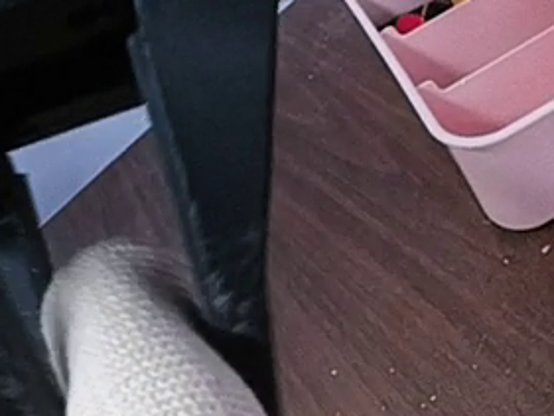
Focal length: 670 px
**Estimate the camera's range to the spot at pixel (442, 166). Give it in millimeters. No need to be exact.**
396 mm

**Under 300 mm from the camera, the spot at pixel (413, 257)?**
no

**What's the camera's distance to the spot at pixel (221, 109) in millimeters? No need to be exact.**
93 mm

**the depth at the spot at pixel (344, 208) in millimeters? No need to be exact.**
417 mm

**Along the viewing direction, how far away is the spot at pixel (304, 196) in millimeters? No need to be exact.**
442 mm

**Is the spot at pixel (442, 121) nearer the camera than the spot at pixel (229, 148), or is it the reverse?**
the spot at pixel (229, 148)

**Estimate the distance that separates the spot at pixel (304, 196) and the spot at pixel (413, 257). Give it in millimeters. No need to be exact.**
101 mm

